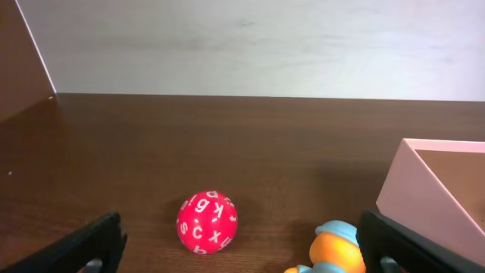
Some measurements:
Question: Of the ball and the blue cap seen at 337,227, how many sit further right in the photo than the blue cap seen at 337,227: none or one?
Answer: None.

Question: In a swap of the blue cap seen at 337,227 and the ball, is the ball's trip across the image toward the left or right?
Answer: Right.

